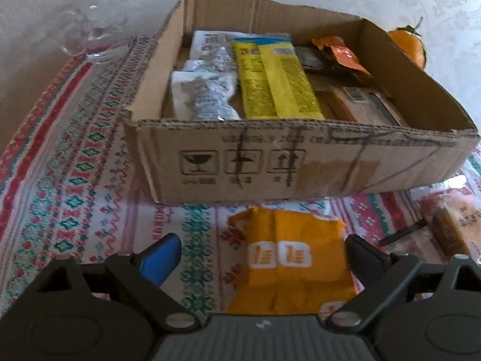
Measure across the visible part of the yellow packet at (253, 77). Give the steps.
Real size: about 2.4 cm
Opposite edges: (240, 81), (266, 75)
Size in the image = sqrt((266 - 240)^2 + (81 - 75)^2) = 27 px
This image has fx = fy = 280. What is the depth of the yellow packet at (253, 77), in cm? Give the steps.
Depth = focal length * real size / size in the image = 280 * 2.4 / 27 = 24.9 cm
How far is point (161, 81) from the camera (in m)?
0.212
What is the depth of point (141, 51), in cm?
33.5
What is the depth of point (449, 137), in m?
0.163
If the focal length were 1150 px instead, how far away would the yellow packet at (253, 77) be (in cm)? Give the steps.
Depth = focal length * real size / size in the image = 1150 * 2.4 / 27 = 102.2 cm
